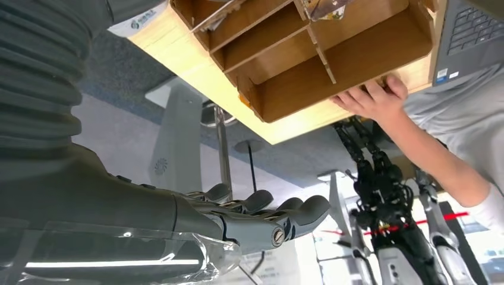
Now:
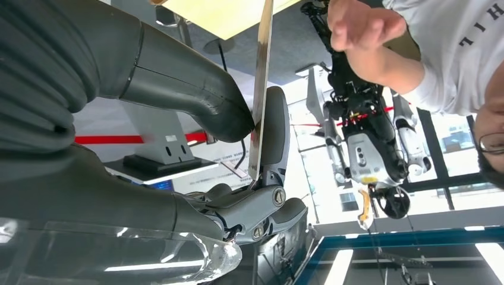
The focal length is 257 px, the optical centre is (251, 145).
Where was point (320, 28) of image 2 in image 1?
[345, 139]
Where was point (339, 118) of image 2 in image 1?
[367, 228]
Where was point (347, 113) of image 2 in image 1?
[376, 223]
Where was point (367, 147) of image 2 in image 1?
[401, 265]
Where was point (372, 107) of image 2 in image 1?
[403, 219]
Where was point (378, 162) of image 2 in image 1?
[416, 284]
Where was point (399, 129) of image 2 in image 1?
[438, 247]
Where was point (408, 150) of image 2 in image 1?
[452, 274]
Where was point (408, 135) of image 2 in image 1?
[450, 255]
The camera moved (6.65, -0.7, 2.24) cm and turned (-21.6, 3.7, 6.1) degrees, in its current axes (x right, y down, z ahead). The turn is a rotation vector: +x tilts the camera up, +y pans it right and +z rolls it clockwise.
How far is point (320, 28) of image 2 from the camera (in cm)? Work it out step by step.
Match in image 1: (345, 139)
Lens distortion: small
With the camera's turn undone = (345, 139) rotated by (21.6, -3.7, -6.1) degrees = (327, 27)
Disparity in x = 327 - 320 = 7 px, too small to triangulate
Estimated depth ~ 218.3 cm
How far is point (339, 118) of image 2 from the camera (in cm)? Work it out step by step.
Match in image 1: (367, 228)
Lens distortion: small
With the camera's turn undone = (367, 228) rotated by (21.6, -3.7, -6.1) degrees = (346, 117)
Disparity in x = 346 - 339 = 7 px, too small to triangulate
Estimated depth ~ 194.6 cm
